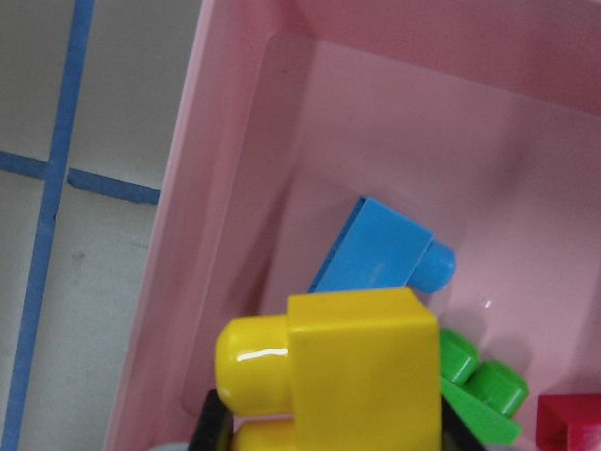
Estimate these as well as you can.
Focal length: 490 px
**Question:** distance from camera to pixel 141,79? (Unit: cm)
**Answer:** 26.5

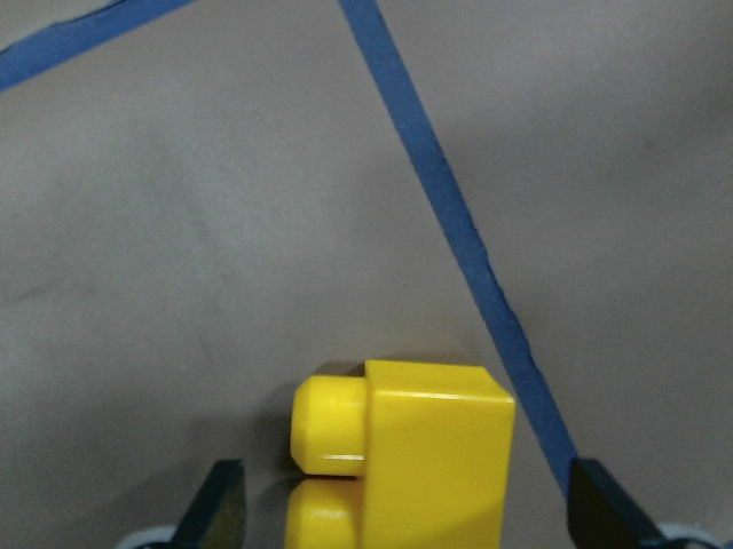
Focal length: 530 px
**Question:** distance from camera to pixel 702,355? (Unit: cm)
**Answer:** 17.4

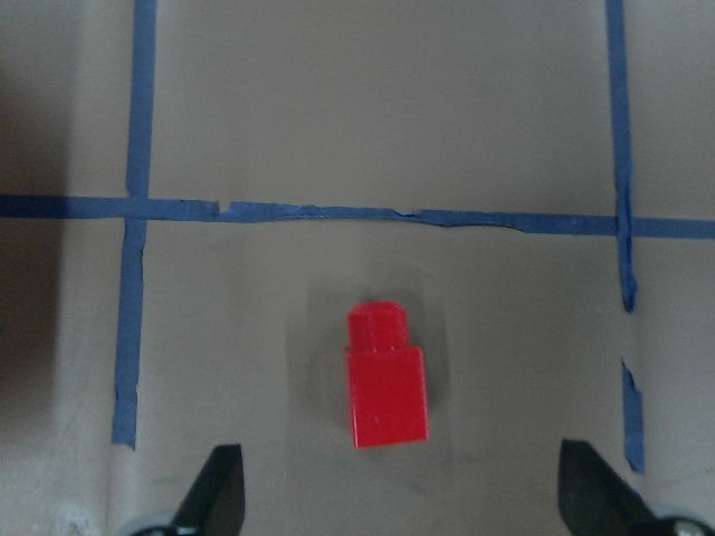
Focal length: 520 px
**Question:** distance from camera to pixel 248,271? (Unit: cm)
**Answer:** 23.9

